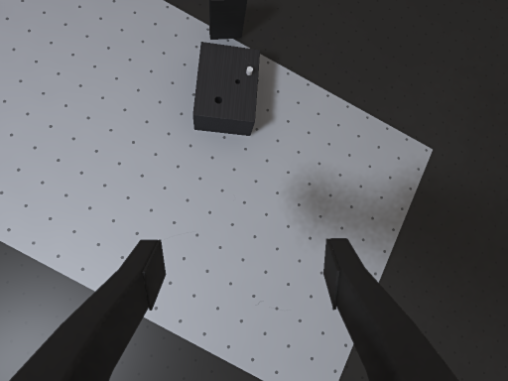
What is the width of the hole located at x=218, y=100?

Approx. 0.8 centimetres

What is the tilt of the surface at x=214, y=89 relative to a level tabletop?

Approx. 0 degrees

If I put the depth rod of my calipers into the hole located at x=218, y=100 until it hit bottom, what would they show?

Approx. 1.1 centimetres

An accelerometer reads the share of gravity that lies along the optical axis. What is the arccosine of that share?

Approx. 14 degrees

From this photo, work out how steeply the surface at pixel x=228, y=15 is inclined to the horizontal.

Approx. 90 degrees

